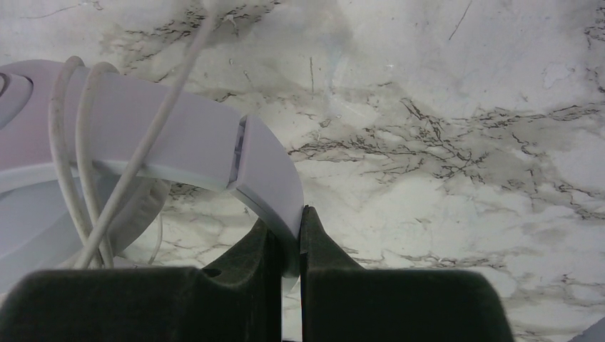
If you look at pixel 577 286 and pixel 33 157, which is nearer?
pixel 33 157

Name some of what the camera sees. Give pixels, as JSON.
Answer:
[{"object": "band", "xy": [178, 142]}]

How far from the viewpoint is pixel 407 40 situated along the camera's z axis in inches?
6.72

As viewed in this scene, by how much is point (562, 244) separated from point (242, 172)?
314mm

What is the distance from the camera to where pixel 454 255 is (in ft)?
0.941

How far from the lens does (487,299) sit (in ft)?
0.107

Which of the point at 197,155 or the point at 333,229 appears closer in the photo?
the point at 197,155

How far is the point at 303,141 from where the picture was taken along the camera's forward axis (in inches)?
8.49

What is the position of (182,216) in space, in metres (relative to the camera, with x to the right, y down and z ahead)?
(-0.107, 0.039, 0.271)

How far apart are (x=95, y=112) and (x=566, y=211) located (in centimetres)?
31.7

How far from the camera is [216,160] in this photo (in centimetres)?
8.3

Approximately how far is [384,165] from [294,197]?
13.0 cm

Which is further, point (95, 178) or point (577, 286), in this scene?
point (577, 286)

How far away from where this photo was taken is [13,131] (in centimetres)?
7.6

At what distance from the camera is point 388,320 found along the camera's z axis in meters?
0.030

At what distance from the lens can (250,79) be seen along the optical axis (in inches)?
7.44

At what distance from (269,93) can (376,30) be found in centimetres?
7.2

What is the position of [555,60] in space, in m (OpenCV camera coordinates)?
(0.142, -0.064, 0.173)
